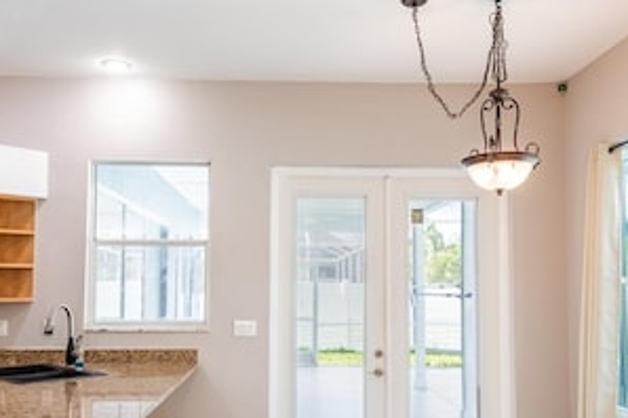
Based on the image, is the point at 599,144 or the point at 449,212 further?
the point at 449,212

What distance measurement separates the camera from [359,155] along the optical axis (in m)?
4.40

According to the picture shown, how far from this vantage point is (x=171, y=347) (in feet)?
13.3

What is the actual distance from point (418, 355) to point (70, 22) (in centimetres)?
317

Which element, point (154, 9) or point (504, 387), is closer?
point (154, 9)

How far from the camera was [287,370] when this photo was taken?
422 centimetres

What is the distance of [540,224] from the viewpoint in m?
4.35

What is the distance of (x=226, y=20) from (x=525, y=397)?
10.6 feet

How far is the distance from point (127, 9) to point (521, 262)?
3092 millimetres

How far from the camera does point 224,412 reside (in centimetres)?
400

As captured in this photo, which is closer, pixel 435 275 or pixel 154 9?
pixel 154 9

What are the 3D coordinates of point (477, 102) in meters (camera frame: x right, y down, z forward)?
(1.19, -0.75, 4.48)

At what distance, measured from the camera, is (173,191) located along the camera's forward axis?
440cm

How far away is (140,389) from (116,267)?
159 cm

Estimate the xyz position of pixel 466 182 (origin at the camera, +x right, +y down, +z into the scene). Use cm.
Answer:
(115, -17, 453)

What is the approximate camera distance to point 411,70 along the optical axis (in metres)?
4.24

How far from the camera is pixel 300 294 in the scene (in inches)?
170

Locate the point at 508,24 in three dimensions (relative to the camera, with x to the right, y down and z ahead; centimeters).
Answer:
(112, -103, 361)

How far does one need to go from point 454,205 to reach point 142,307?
8.10 feet

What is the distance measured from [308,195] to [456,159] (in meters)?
1.11

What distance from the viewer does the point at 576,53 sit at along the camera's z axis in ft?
13.2
